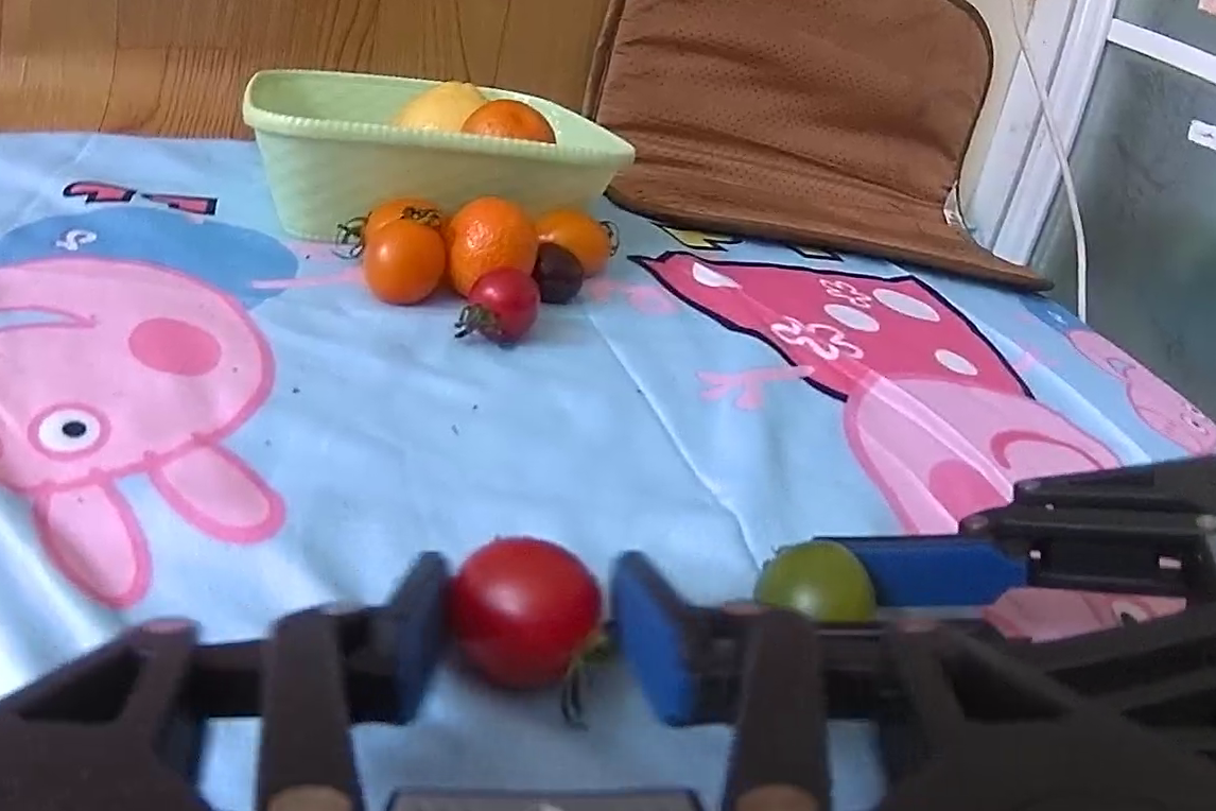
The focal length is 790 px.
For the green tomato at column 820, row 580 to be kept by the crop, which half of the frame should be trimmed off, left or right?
left

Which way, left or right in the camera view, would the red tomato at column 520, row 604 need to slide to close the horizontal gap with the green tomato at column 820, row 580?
right

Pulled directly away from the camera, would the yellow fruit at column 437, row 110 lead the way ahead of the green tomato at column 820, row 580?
yes

